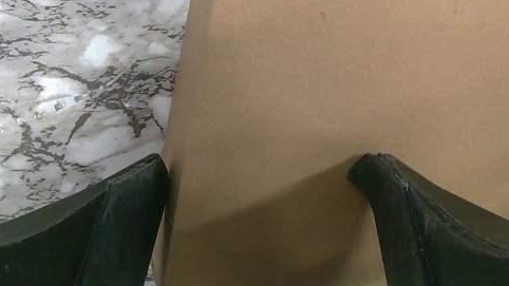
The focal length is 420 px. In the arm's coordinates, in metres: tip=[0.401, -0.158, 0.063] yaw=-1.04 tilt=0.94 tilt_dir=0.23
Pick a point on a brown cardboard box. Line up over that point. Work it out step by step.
Brown cardboard box: at (393, 3)
Spot straight below the gripper: (267, 163)
Error right in the picture ≈ 0.042 m
Error up in the picture ≈ 0.058 m
Picture right, in the arm's axes = (cos(yaw), sin(yaw)) = (cos(-1.04), sin(-1.04)) = (0.506, -0.862)
Picture up, in the arm's axes = (-sin(yaw), cos(yaw)) = (0.862, 0.506)
Move = error right · picture right + error up · picture up = 0.042 · (0.506, -0.862) + 0.058 · (0.862, 0.506) = (0.071, -0.007) m
Target = tip + move = (0.401, -0.158) + (0.071, -0.007) = (0.472, -0.165) m
Distance to move = √(0.071² + (-0.007)²) = 0.071 m
Lined up already (within 0.02 m)? 0.071 ≥ 0.02, so no
